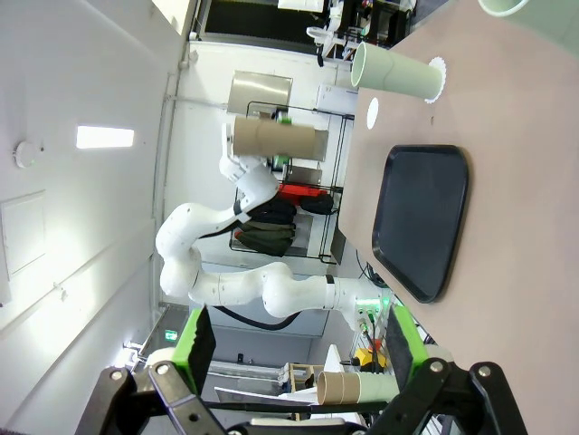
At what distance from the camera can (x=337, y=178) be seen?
4399 mm

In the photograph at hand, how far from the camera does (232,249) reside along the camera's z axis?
14.264 ft

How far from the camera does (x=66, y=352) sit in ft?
7.832

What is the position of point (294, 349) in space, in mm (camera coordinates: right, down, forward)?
(33, 1915, 5018)

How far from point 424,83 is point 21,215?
8.059ft

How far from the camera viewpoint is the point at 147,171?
3860 millimetres

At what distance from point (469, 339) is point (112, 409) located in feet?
1.430

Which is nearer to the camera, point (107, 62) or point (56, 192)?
point (56, 192)

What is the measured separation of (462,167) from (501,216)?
125mm

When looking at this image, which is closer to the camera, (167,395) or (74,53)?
(167,395)

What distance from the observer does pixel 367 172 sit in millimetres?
930

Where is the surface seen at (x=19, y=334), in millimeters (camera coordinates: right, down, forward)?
(-1975, 758, 1678)

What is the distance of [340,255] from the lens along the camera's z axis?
4.328 meters

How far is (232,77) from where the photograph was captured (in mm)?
4084

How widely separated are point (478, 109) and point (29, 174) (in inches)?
99.86

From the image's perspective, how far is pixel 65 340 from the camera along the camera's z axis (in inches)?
90.28

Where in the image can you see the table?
[525,182]
